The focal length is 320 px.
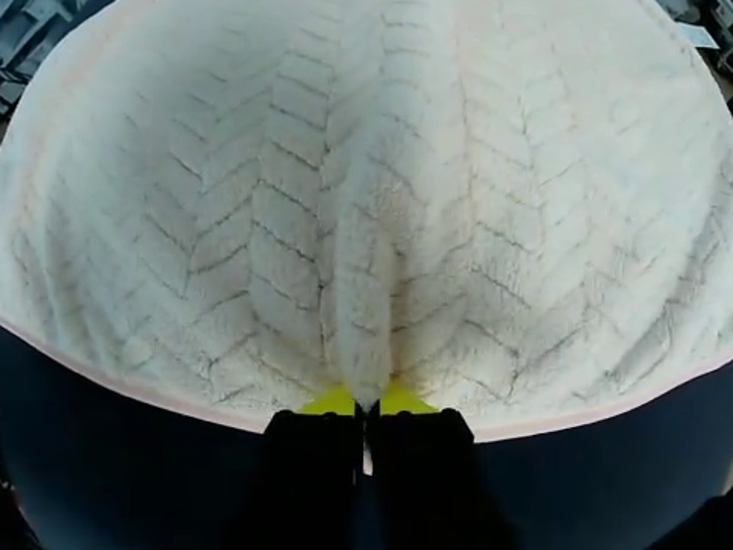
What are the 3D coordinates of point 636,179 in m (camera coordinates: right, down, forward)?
(0.120, -0.042, 0.099)

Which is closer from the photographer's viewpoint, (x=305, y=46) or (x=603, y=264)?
(x=603, y=264)

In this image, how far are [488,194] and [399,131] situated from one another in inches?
1.56

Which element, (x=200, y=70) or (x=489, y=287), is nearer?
(x=489, y=287)

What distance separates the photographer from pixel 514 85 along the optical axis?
0.111 metres

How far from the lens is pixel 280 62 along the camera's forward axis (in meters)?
0.128

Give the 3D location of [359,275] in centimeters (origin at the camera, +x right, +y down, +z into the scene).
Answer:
(-0.2, 0.0, 10.4)

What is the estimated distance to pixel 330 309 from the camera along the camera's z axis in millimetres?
106

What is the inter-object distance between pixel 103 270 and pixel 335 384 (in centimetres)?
13.5

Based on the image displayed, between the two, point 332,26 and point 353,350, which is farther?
point 332,26

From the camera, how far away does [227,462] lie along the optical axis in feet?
0.354

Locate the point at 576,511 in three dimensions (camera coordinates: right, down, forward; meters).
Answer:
(0.092, 0.105, 0.088)

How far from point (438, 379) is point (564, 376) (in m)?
0.047

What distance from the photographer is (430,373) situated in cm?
10.0

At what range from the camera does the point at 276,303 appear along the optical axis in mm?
110

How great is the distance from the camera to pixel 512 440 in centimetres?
9.7

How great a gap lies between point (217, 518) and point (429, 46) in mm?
232

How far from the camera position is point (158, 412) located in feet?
0.371

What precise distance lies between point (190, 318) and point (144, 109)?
0.131 metres

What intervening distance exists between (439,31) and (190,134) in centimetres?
12.8

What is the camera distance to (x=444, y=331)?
0.102m
